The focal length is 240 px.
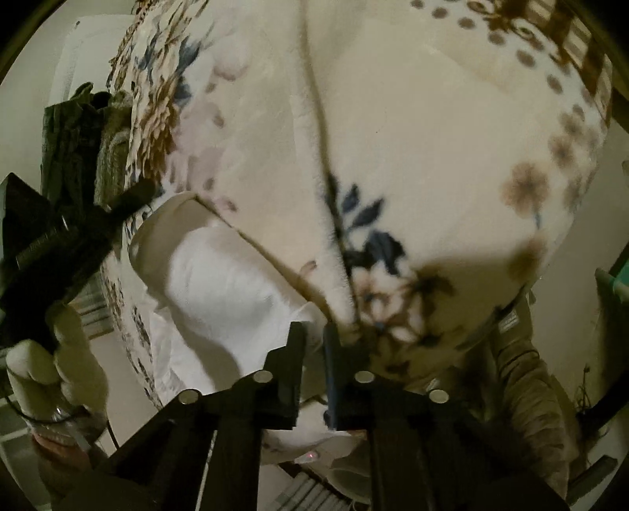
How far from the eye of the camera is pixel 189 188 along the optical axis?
16.2 centimetres

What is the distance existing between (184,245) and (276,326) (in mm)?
84

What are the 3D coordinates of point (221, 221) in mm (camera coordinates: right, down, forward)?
(-61, -31, 154)

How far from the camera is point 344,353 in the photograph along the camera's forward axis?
0.305ft

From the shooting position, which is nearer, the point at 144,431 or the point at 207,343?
the point at 144,431

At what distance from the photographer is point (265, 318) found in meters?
0.130

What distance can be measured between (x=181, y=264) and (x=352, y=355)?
0.126 meters

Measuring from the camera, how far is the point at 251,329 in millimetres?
139

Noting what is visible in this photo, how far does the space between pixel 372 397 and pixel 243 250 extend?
105 mm

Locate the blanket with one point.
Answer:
(393,138)

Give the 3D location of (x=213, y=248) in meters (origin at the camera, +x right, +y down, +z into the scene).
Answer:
(-0.061, -0.012, 0.140)

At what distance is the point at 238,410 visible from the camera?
0.062 m

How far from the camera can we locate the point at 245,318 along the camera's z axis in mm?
138

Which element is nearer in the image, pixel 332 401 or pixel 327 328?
pixel 332 401

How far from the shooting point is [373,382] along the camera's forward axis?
0.074 m

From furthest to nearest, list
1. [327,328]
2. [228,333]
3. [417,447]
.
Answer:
1. [228,333]
2. [327,328]
3. [417,447]

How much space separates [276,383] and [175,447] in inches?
1.67

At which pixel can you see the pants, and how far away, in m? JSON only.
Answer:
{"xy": [224, 283], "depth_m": 0.135}

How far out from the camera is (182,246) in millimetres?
148
